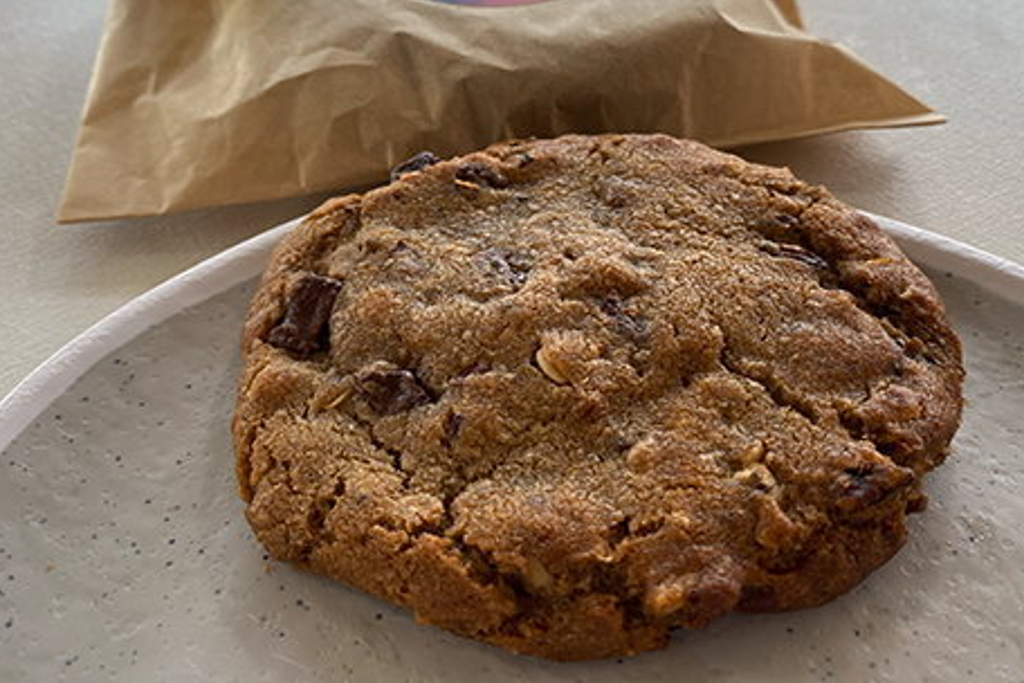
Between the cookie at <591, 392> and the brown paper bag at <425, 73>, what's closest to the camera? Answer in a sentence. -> The cookie is nearer.
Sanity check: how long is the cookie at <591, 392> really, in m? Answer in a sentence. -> My estimate is 0.105 m.
